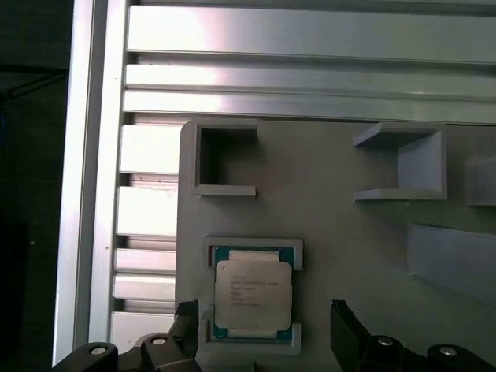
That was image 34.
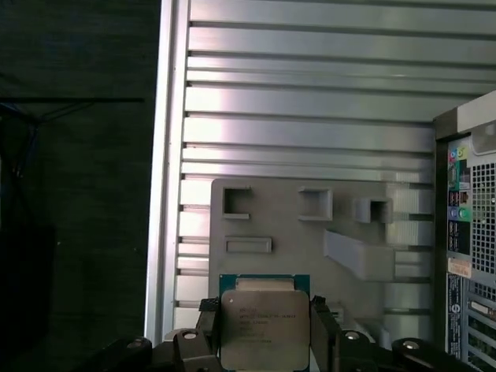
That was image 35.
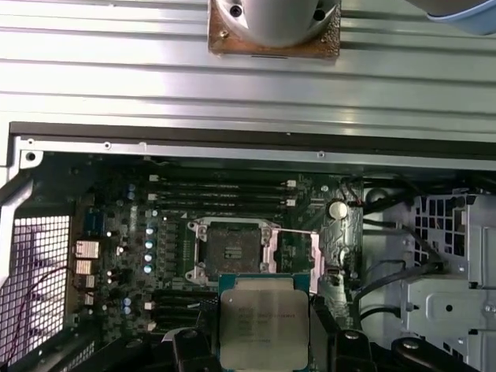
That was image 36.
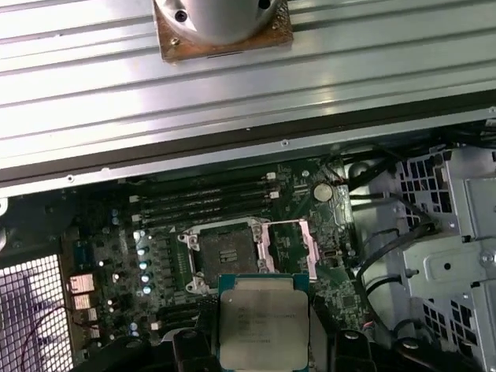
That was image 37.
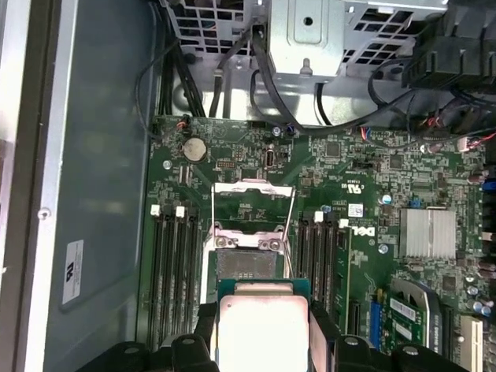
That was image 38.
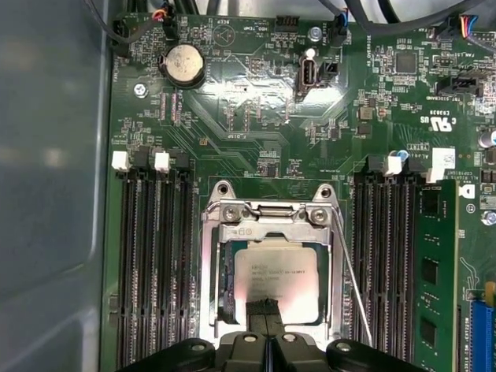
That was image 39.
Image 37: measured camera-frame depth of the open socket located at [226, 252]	339 millimetres
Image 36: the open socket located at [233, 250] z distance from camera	342 millimetres
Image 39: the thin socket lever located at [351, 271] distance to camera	167 millimetres
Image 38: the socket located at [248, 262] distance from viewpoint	268 millimetres
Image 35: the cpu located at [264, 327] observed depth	149 millimetres
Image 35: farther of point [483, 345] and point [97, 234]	Point [97, 234]
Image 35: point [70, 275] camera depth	1191 millimetres
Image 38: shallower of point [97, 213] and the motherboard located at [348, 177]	Point [97, 213]
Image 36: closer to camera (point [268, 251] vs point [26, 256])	Point [26, 256]
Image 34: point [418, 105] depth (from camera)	201 millimetres
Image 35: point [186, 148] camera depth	401 millimetres
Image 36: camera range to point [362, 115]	379 millimetres
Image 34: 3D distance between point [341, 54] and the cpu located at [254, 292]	158 millimetres
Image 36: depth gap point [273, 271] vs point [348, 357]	237 millimetres
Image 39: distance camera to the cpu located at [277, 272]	160 millimetres
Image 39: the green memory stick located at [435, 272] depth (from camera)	149 millimetres
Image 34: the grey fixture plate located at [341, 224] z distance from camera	191 millimetres
